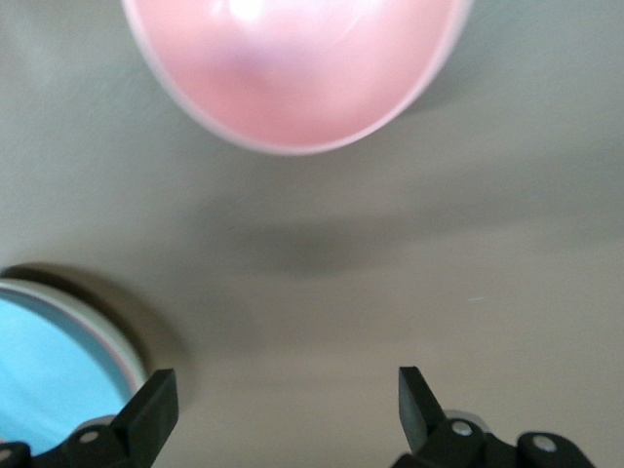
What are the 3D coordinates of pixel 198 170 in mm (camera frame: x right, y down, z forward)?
(-79, -44, 256)

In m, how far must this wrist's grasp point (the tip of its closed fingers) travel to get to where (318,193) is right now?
0.123

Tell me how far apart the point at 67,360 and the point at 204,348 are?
11.7 cm

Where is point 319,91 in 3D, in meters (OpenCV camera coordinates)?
(0.003, -0.077, 0.201)

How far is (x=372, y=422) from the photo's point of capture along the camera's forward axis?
0.345 m

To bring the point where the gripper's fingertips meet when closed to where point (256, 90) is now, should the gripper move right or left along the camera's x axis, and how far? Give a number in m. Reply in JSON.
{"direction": "left", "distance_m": 0.020}

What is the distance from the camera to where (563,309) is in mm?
256

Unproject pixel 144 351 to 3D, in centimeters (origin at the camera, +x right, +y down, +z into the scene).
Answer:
(-15.9, 10.8, 35.0)

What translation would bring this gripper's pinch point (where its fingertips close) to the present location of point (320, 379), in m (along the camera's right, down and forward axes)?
(0.016, 0.067, 0.166)

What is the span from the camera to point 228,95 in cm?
19.9

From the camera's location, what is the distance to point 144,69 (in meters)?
0.230

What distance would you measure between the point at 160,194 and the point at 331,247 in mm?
128

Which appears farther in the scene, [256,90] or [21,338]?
[21,338]

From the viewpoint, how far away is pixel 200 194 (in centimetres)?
26.4

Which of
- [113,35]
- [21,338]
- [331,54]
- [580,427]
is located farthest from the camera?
[21,338]

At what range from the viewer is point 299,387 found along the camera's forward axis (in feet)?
1.113

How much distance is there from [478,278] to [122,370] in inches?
11.71

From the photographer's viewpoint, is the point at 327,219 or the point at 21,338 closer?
the point at 327,219

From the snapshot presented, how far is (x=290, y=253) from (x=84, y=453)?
0.188m

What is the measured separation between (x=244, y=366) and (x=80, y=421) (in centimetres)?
18.1

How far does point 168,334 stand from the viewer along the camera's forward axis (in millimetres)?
336

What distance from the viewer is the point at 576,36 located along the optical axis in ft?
0.607

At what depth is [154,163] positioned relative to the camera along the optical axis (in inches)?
10.19

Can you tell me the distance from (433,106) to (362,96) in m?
0.051

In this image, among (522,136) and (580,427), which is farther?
(580,427)

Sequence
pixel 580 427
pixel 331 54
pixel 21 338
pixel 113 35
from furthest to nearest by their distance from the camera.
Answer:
pixel 21 338, pixel 580 427, pixel 113 35, pixel 331 54

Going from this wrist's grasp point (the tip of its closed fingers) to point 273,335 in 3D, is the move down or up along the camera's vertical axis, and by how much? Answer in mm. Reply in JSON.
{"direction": "down", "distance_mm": 24}
